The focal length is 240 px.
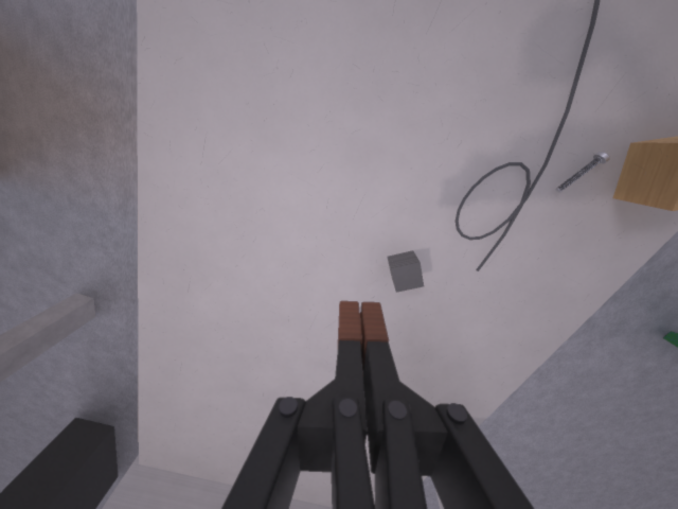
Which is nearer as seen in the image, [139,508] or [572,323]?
[572,323]

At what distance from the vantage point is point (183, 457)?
0.48 metres

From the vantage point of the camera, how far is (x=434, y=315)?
0.31 m

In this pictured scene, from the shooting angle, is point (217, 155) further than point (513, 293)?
No

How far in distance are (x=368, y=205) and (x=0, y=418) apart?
2.87 metres

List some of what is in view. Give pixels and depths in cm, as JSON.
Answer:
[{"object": "cube", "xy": [406, 270], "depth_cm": 25.3}, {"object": "bolt", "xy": [586, 169], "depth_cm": 22.6}]

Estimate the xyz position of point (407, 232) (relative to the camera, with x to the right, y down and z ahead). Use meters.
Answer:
(0.075, -0.024, 0.267)

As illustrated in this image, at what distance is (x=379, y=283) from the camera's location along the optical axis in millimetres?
296

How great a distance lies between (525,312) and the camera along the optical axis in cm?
30.5

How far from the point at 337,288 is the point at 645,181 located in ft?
1.00

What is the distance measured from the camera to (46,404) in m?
1.52

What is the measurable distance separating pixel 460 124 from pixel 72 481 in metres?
2.40

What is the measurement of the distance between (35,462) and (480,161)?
2467mm

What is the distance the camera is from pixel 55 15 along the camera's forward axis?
0.71 meters

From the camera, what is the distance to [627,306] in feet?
3.44

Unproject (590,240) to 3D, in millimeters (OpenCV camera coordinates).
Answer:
(272, -15, 262)

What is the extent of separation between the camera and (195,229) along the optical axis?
0.905ft

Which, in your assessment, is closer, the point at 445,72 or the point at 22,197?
the point at 445,72
